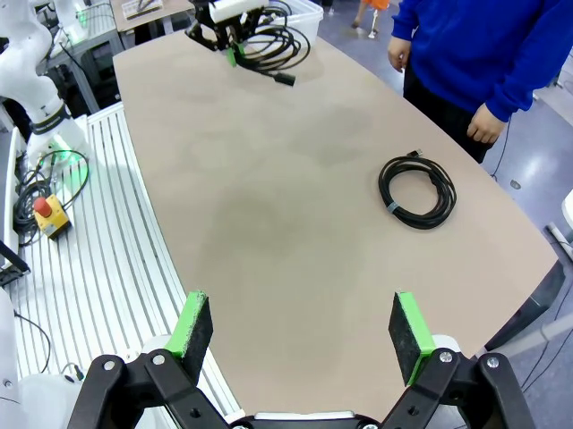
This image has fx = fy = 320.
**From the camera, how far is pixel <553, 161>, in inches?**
72.7

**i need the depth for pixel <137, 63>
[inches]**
32.5

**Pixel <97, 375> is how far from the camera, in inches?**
3.1

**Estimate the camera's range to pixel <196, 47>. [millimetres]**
852

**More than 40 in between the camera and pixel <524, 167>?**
yes

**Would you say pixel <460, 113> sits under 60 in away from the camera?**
yes

